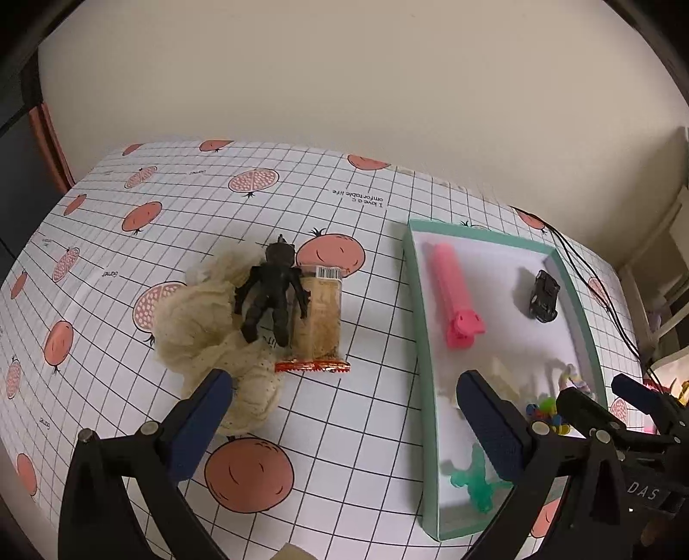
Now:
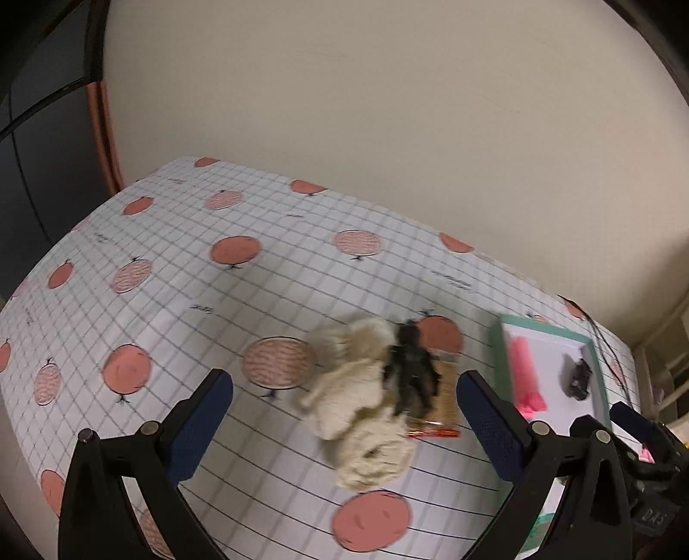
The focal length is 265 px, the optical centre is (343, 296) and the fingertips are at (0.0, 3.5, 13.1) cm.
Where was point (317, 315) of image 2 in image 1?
[198, 255]
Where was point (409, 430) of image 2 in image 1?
[276, 363]
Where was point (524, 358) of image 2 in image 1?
[449, 269]
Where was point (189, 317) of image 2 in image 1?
[100, 284]
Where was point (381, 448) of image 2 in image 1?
[238, 383]
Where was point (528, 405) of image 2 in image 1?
[458, 326]
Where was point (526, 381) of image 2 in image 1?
[453, 296]
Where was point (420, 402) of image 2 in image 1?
[286, 327]
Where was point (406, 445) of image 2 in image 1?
[271, 379]
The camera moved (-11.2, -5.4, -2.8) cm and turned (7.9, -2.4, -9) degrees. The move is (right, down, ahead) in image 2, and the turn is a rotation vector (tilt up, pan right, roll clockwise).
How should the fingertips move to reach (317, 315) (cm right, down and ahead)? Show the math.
Match in image 1: (198, 255)
Lens distortion: too large to triangulate
Depth: about 29.8 cm
Right of the camera = (x - centre x) * depth / focal length = (317 - 343) * 29.8 / 265 = -2.9 cm
Down from the camera = (y - centre y) * depth / focal length = (315 - 296) * 29.8 / 265 = 2.1 cm
Offset = (right, down, depth) - fingertips = (-2.9, 2.1, 29.8) - (0.0, 3.5, 13.1) = (-2.9, -1.4, 16.7) cm
Between the fingers? no
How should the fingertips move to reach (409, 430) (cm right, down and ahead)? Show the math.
Match in image 1: (276, 363)
Lens distortion: too large to triangulate
Depth: about 21.5 cm
Right of the camera: about 6.1 cm
Down from the camera: about 12.3 cm
Offset = (right, down, depth) - fingertips = (6.1, 12.3, 21.5) - (0.0, 3.5, 13.1) = (6.1, 8.8, 8.4) cm
Between the fingers? no
